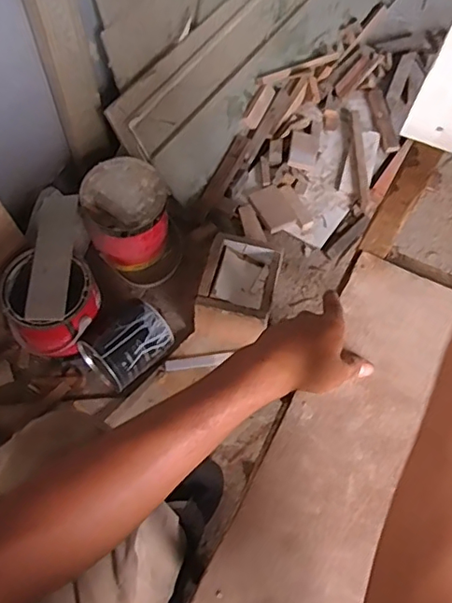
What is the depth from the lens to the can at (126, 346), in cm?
89.9
